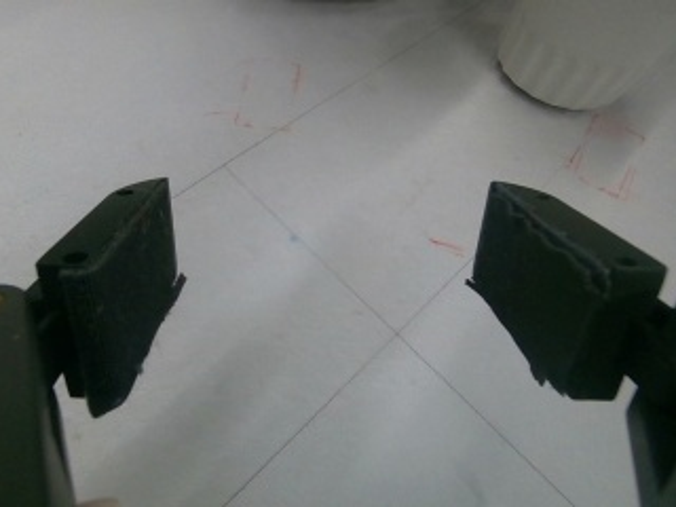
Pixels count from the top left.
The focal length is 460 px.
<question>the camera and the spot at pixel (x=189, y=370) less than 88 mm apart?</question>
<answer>no</answer>
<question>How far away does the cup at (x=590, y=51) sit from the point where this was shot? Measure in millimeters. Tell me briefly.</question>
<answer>The cup at (x=590, y=51) appears at a camera distance of 189 mm.</answer>
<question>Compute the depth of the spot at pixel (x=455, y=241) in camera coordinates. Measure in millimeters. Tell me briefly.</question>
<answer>The spot at pixel (x=455, y=241) lies at roughly 177 mm from the camera.</answer>
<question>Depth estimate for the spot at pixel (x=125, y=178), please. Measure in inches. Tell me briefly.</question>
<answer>Relative to the camera, the spot at pixel (x=125, y=178) sits at a depth of 7 in.</answer>
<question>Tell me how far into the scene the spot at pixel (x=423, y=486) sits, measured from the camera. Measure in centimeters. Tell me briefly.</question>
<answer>From where the picture was taken, the spot at pixel (x=423, y=486) is about 13 cm away.</answer>
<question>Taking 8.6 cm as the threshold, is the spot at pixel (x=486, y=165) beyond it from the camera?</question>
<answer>yes</answer>
